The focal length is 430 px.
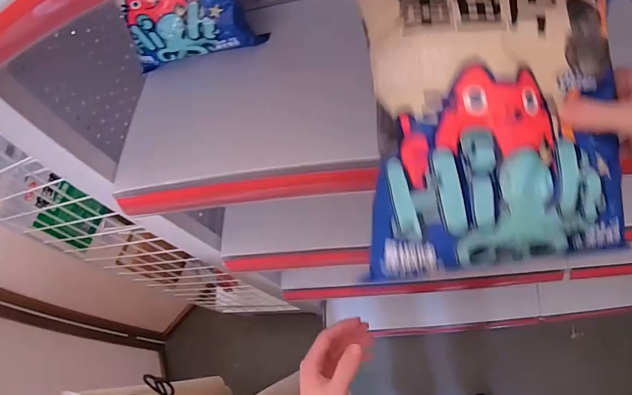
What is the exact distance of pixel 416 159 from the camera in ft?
0.82

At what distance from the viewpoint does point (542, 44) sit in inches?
8.85

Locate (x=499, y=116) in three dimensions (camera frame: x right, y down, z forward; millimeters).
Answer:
(103, -48, 228)

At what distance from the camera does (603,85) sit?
9.62 inches

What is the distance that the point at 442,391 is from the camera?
4.290 ft

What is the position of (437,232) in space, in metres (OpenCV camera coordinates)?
(0.074, 0.021, 0.255)

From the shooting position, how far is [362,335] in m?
0.48

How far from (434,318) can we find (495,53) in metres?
1.28

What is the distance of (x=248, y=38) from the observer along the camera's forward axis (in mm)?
521

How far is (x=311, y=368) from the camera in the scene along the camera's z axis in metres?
0.44

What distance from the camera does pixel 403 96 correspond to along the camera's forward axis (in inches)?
9.83

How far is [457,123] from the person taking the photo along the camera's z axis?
0.770 feet

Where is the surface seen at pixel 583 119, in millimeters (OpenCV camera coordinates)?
(171, -55, 239)
